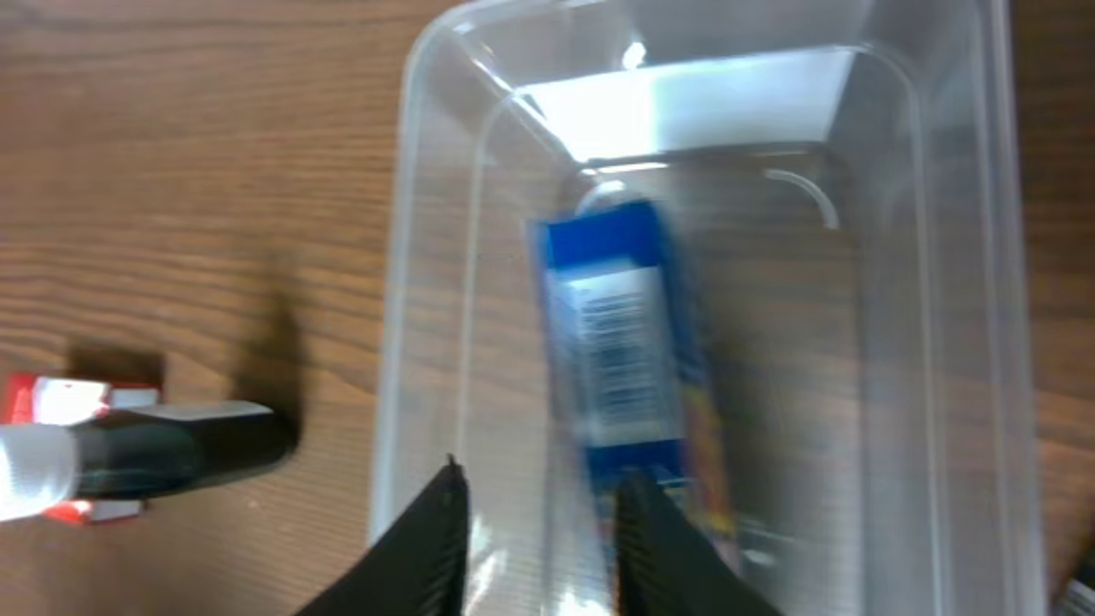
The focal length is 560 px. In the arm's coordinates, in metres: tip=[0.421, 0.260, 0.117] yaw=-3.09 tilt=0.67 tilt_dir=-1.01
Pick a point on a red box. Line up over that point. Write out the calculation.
Red box: at (55, 401)
Going straight down, the gripper lands at: (618, 467)
Offset right in the picture: about -0.302 m
Offset up in the picture: about 0.013 m
Picture right, in the arm's axes = (cos(yaw), sin(yaw)) = (cos(-3.09), sin(-3.09)) = (-0.999, -0.052)
Picture up, in the arm's axes = (-sin(yaw), cos(yaw)) = (0.052, -0.999)
Move = offset right * picture right + offset up * picture up = -0.302 * (-0.999, -0.052) + 0.013 * (0.052, -0.999) = (0.302, 0.003) m
Goal = tip + move = (0.421, 0.260) + (0.302, 0.003) = (0.723, 0.263) m
Distance to move = sqrt(0.302^2 + 0.003^2) = 0.302 m
Lined up to begin with (within 0.02 m)? 0.302 >= 0.02, so no
